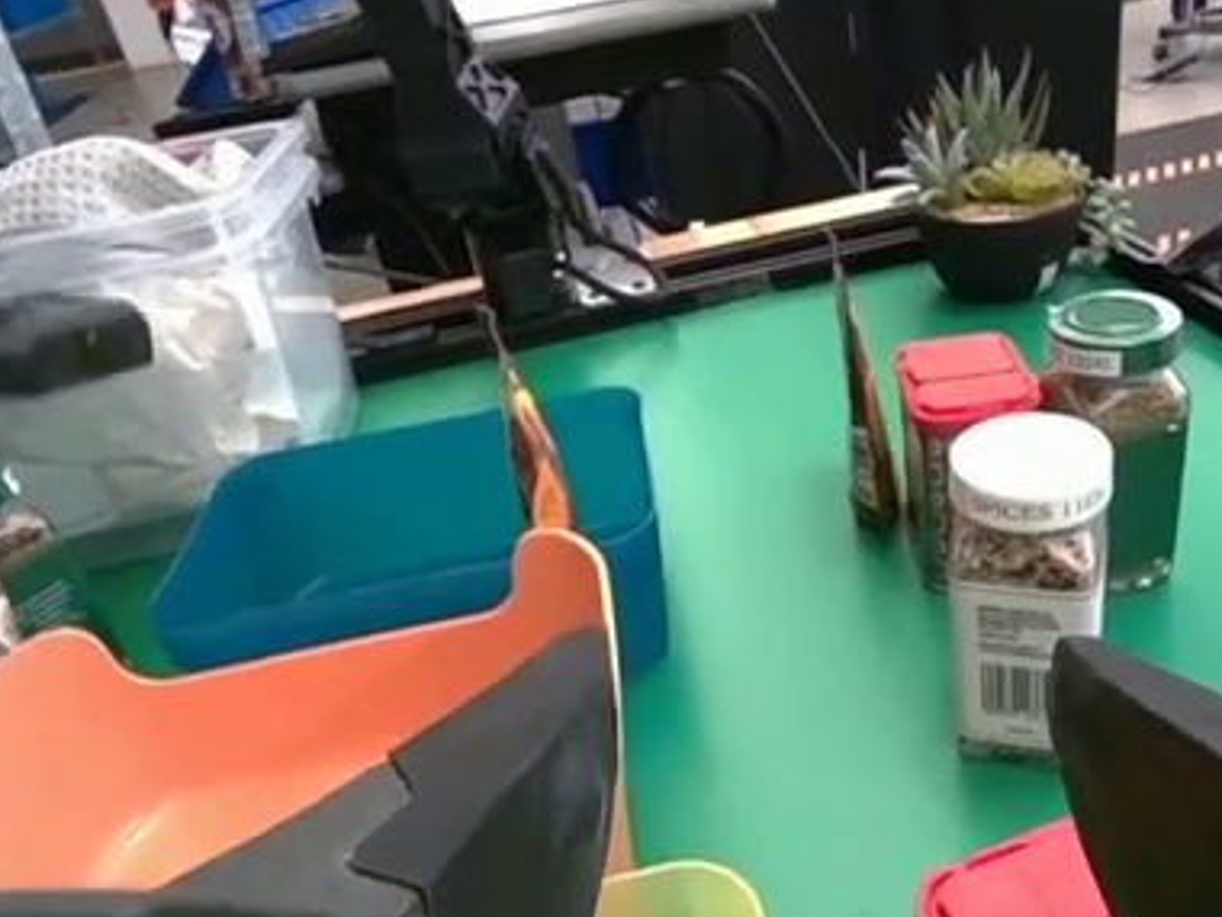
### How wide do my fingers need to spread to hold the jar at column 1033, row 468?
4.2 centimetres

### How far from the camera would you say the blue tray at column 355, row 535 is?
48.1 centimetres

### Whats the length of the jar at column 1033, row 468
10.9 centimetres

